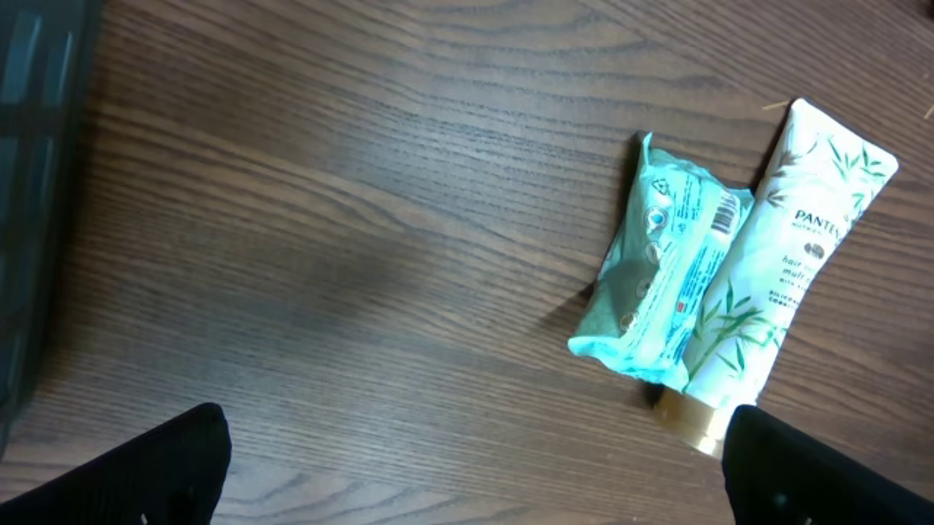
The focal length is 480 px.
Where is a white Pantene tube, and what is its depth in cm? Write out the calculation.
Location: (828, 172)
Endpoints: (668, 426), (848, 130)
Size in pixels = sqrt((848 - 668)^2 + (426 - 130)^2) = 346 px
True size ≈ 20.9 cm
Depth = focal length * true size / size in pixels = 480 * 20.9 / 346 = 29.0 cm
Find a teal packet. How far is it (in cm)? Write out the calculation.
Location: (686, 212)
Endpoints: (618, 371), (700, 166)
Size in pixels = sqrt((700 - 618)^2 + (371 - 166)^2) = 221 px
True size ≈ 12.1 cm
Depth = focal length * true size / size in pixels = 480 * 12.1 / 221 = 26.3 cm
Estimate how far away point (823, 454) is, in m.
0.07
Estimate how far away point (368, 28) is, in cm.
21.8
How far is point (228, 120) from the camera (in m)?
0.21
